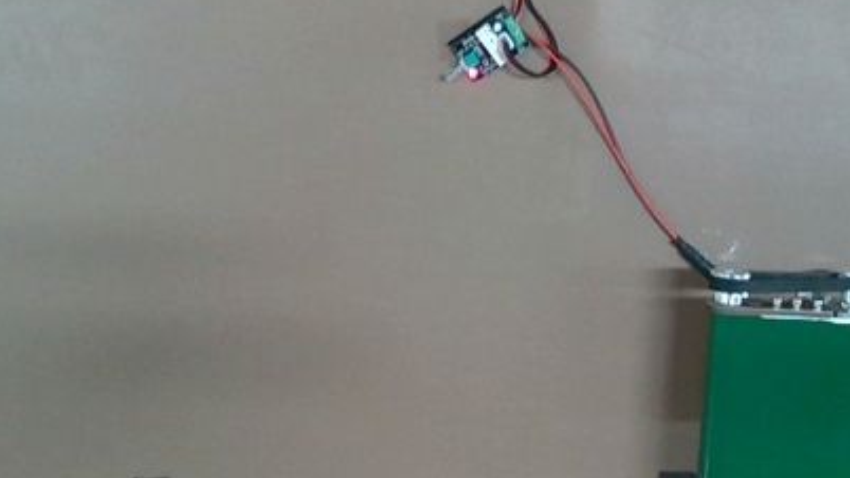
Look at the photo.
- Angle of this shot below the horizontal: 82°
